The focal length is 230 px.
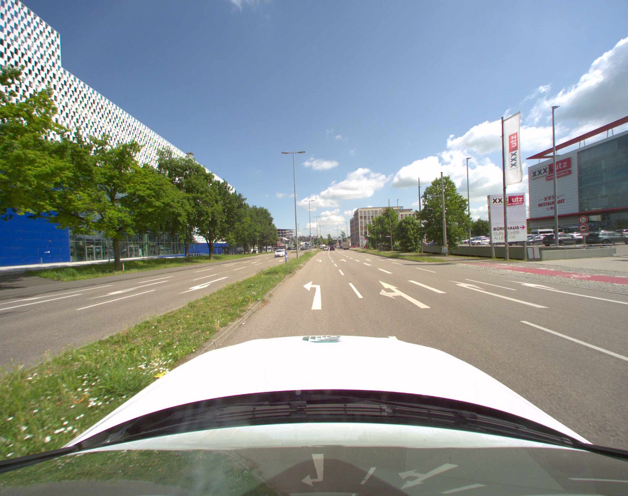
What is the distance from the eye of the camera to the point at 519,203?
67.3 ft

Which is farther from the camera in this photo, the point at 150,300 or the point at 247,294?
the point at 150,300

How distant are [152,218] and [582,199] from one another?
335ft

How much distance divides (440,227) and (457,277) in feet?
66.2

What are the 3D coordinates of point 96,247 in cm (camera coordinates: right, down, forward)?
(-3537, 14, 3744)

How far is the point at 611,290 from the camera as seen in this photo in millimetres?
8050

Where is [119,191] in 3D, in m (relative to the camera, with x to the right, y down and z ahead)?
(-17.97, -4.87, 21.21)

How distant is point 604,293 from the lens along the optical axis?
7.60 meters

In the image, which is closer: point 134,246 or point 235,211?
point 235,211

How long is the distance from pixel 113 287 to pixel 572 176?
105 meters

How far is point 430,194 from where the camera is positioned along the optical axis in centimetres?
3122

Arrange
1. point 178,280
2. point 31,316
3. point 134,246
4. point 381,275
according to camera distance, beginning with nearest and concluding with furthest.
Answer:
point 31,316
point 381,275
point 178,280
point 134,246

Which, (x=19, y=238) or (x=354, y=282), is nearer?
(x=354, y=282)

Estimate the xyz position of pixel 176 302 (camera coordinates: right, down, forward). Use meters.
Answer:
(-4.23, 1.64, 6.98)

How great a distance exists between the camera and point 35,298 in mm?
10703

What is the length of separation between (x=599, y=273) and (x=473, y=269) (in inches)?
210

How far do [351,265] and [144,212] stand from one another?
65.0ft

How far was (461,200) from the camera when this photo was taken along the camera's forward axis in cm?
2886

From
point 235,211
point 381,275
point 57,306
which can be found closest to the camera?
point 57,306

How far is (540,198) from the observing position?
261 ft

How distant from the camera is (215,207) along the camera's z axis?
118 feet

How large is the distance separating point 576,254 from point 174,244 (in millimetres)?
55409

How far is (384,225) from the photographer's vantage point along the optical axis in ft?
179
